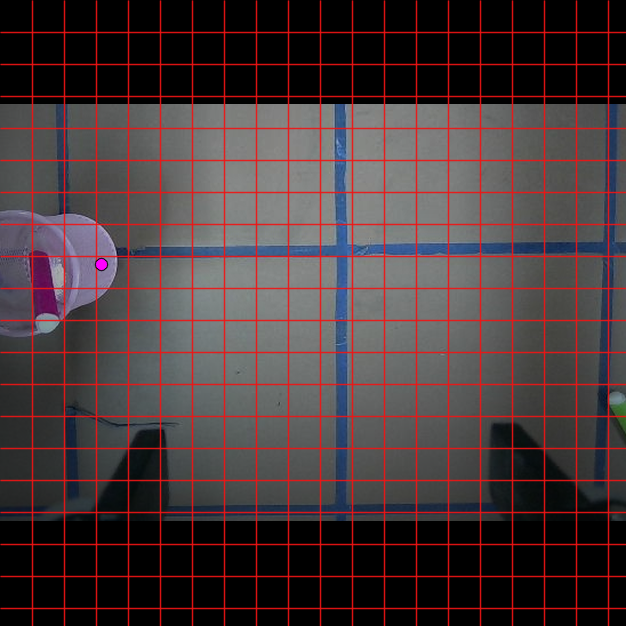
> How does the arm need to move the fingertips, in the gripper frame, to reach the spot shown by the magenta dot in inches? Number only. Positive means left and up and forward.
+6.4, +0.5, +10.7
